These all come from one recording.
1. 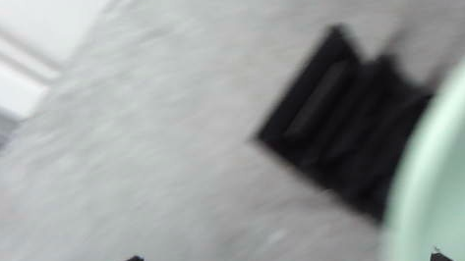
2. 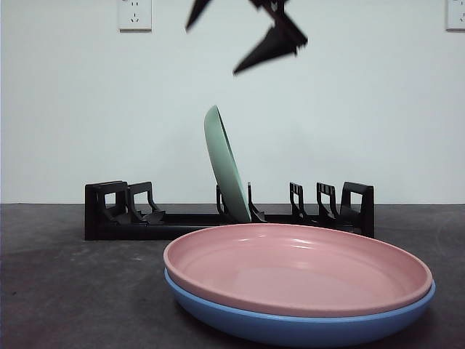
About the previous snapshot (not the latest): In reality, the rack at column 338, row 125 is 0.106 metres wide.
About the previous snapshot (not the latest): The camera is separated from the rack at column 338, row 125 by 0.362 metres.
